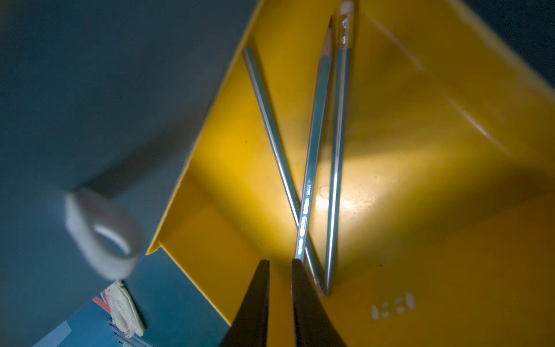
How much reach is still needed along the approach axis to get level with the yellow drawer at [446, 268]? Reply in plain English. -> 0.4 inches forward.
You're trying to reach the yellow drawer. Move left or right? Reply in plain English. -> Should be right.
